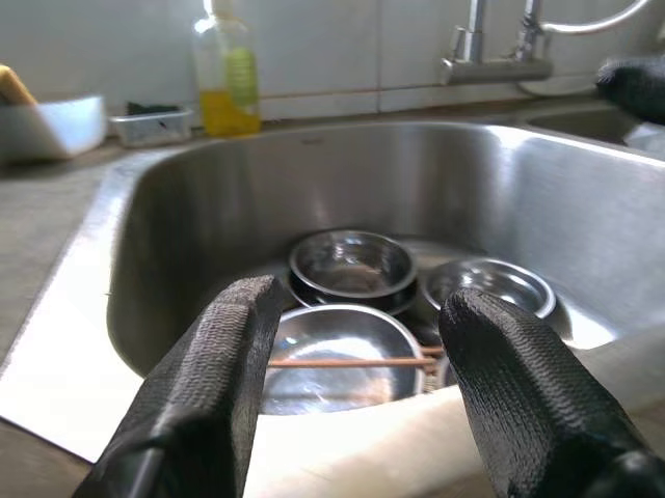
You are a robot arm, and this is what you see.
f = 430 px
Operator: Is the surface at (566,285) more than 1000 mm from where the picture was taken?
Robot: No.
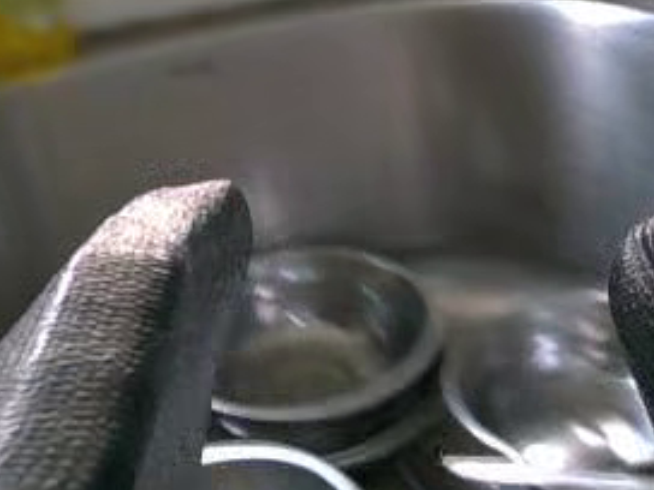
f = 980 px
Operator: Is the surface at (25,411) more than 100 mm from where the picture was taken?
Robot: No.
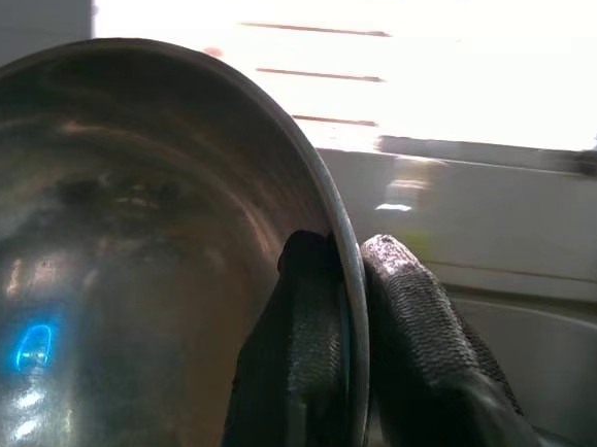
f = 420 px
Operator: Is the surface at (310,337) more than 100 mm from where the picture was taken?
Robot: No.
